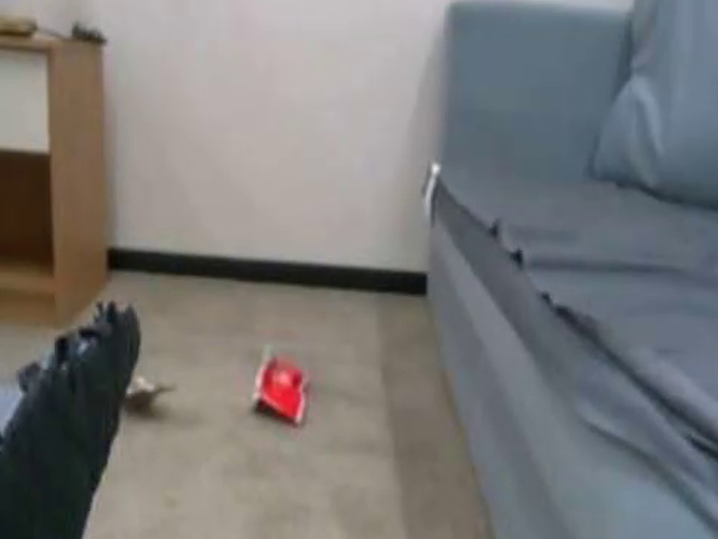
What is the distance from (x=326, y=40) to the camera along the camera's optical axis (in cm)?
184.1

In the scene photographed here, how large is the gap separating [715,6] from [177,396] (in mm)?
1160

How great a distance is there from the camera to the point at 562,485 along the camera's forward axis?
60.6 centimetres

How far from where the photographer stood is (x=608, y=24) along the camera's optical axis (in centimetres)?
168.8

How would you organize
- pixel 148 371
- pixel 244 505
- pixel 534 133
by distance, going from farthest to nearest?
pixel 534 133, pixel 148 371, pixel 244 505

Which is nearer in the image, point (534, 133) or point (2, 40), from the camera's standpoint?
point (2, 40)

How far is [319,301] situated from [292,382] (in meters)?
0.519

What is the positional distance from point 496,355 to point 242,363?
698 millimetres

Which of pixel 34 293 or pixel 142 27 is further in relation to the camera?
pixel 142 27

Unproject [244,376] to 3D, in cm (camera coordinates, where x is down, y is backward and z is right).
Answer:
(15.9, -140.6, -22.5)

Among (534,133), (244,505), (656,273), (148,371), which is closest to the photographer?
(656,273)

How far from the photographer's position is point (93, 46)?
5.534 feet

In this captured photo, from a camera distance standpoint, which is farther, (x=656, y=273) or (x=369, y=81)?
(x=369, y=81)

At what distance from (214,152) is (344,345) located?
565 mm

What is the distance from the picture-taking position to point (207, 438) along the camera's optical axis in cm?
117.4

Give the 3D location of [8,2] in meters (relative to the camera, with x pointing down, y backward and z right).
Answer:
(-0.492, -1.811, -0.864)

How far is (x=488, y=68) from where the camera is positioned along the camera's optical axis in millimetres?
1723

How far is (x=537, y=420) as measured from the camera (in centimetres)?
69.7

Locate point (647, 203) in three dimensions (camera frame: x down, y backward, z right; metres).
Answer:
(-0.088, -1.289, 0.522)

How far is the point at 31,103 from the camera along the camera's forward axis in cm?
145.3

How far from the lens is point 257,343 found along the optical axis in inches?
60.86

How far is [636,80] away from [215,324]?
1.035m

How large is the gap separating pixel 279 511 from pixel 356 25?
1.101m
